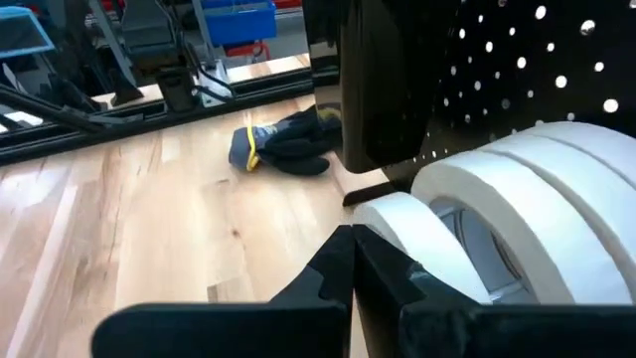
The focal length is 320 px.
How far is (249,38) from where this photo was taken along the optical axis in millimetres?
2383

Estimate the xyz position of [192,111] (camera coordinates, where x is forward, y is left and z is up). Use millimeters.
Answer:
(540, 214, 117)

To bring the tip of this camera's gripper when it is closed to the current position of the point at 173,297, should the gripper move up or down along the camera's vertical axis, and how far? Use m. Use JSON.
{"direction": "down", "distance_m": 0.097}

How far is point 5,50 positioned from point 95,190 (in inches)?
84.14

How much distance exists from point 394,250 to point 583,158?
91 millimetres

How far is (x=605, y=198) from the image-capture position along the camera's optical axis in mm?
107

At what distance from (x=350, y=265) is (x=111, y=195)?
457mm

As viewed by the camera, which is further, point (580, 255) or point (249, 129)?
point (249, 129)

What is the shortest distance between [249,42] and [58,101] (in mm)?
2092

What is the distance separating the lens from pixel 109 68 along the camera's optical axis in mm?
2124

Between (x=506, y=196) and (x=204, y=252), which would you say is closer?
(x=506, y=196)

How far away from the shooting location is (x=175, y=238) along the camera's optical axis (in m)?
0.370

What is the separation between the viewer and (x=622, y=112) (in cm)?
13.5

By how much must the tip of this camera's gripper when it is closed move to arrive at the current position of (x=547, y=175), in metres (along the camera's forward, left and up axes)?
(0.009, -0.074, 0.021)

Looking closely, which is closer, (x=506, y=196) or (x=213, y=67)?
(x=506, y=196)

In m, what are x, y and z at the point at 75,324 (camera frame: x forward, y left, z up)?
(0.302, 0.233, -0.137)

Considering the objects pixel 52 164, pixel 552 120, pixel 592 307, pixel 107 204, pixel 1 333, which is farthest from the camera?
pixel 52 164

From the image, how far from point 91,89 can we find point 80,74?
4.38 inches

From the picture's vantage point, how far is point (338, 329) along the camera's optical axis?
34 millimetres

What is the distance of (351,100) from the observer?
203mm

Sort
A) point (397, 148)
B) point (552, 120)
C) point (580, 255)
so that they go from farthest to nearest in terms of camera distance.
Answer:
point (397, 148), point (552, 120), point (580, 255)

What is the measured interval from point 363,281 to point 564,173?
0.090 metres

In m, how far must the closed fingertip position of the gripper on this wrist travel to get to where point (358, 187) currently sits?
0.305

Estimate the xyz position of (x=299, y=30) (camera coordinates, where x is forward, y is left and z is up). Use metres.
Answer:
(3.022, 0.185, 1.425)

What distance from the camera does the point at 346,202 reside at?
0.386m

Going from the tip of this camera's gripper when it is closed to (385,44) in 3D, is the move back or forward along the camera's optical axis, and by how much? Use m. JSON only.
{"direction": "forward", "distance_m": 0.069}

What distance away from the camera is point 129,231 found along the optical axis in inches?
15.02
